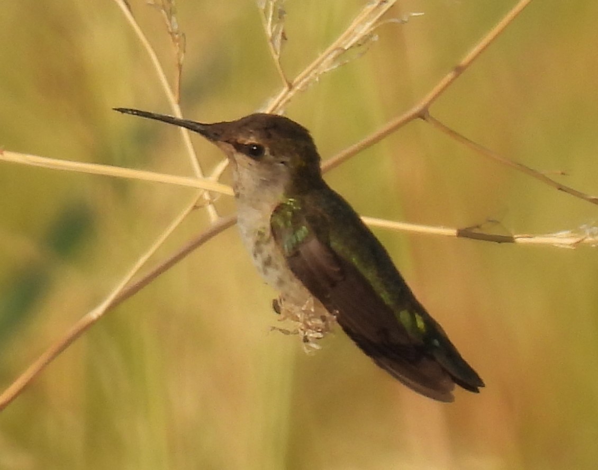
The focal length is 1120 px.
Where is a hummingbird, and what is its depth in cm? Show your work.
Position in the image: (326, 251)
Endpoints: (120, 107), (452, 400)
Size in the image = √((452 - 120)² + (400 - 107)²) = 443 px
Real size ≈ 8.8 cm
Distance from the camera = focal length × real size / size in the image = 1120 × 8.8 / 443 = 22.2 cm
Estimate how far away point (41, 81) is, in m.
0.267
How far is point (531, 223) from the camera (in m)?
0.289
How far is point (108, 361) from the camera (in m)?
0.264
